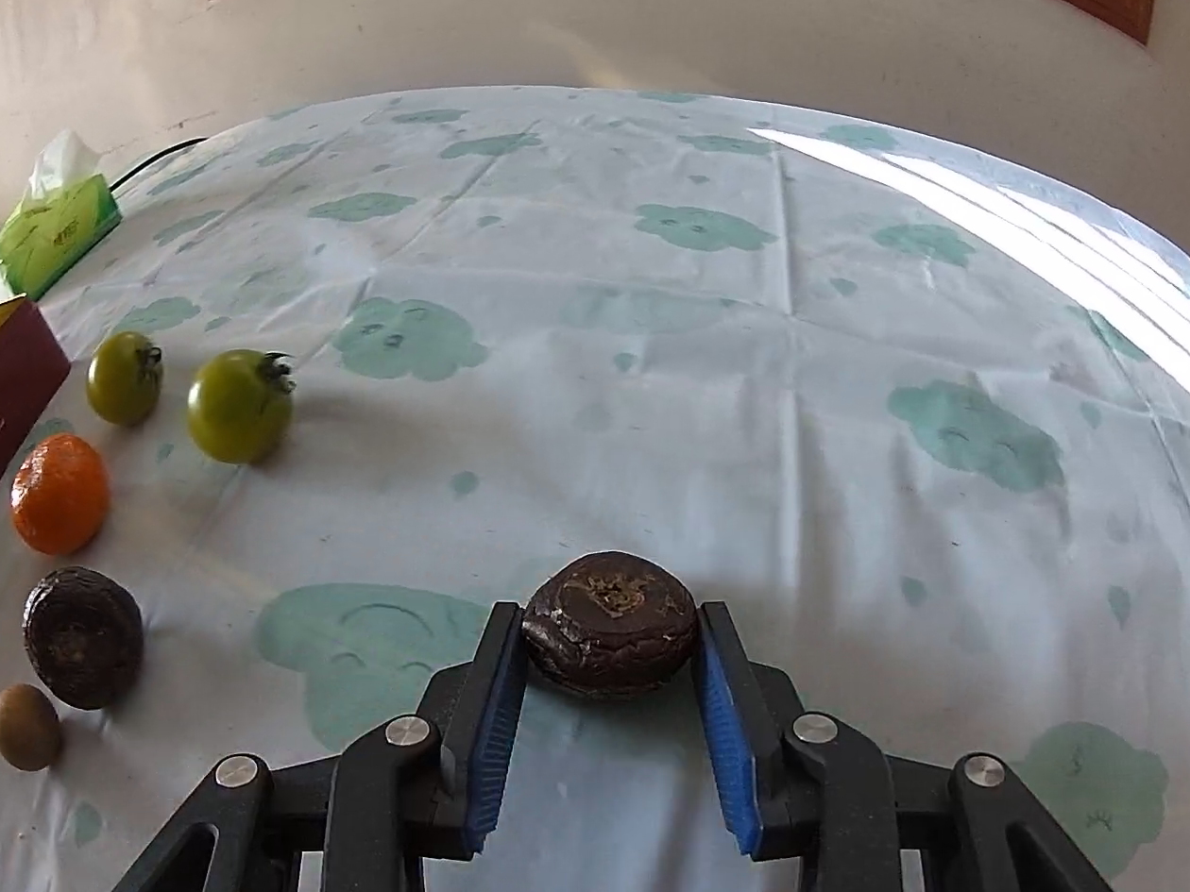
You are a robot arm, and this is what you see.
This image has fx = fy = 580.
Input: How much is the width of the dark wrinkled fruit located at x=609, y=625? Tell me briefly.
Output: Around 31 mm, I'd say.
